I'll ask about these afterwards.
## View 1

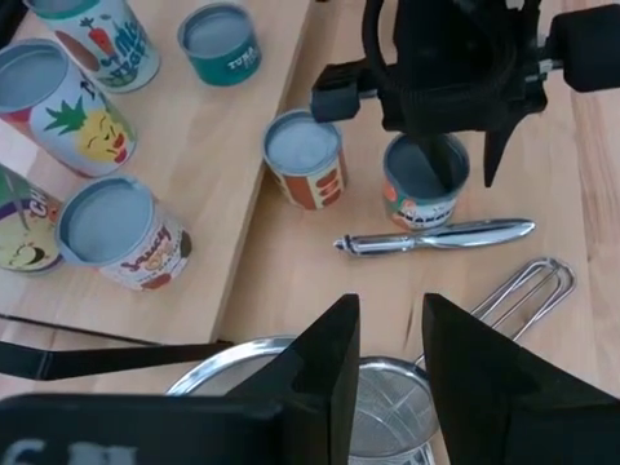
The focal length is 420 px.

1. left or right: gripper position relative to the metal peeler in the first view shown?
left
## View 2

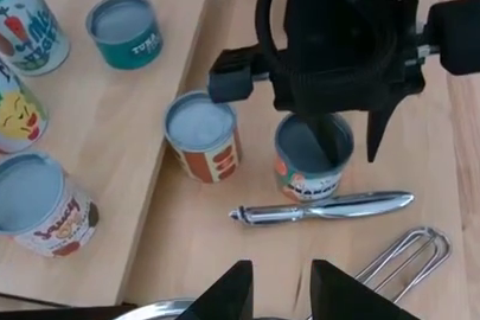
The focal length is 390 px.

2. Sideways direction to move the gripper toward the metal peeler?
right
